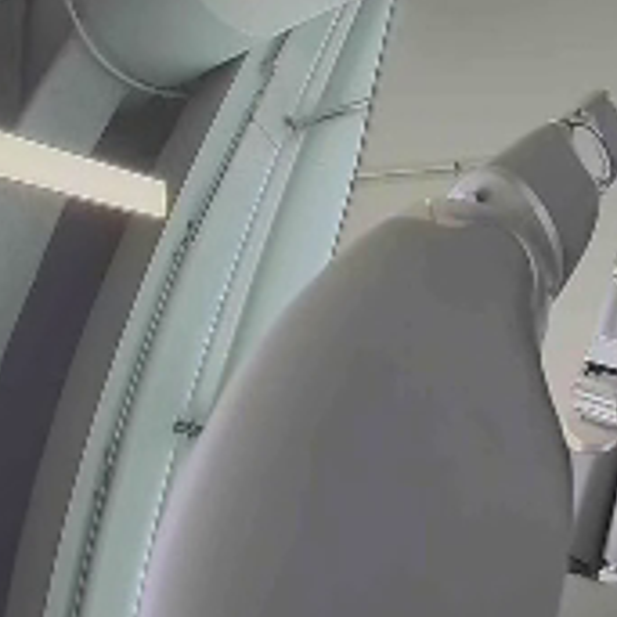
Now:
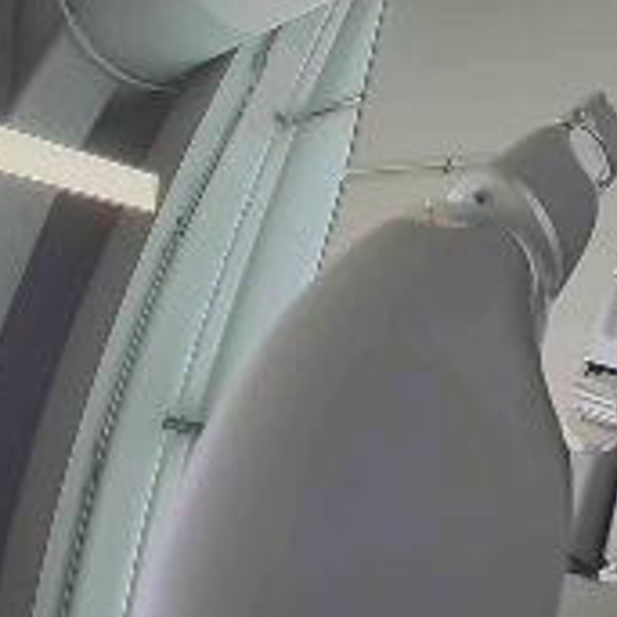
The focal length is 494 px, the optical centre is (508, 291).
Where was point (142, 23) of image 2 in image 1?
[151, 29]
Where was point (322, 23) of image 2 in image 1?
[331, 27]
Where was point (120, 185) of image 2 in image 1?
[130, 192]
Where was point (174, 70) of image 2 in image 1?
[183, 75]
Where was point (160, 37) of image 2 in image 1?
[169, 43]
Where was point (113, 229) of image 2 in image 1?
[123, 235]
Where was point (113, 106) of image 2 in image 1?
[123, 112]
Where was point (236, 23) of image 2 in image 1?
[244, 28]
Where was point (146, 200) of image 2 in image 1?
[156, 206]
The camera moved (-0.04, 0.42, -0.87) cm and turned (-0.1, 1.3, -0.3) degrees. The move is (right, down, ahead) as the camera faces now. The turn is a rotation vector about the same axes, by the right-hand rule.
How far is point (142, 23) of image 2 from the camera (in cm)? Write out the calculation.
Same point in image 1: (151, 29)
Lens distortion: too large to triangulate
Depth ≈ 141.7 cm
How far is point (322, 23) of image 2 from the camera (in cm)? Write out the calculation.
Same point in image 1: (331, 27)
Lens distortion: too large to triangulate
Depth ≈ 212.2 cm
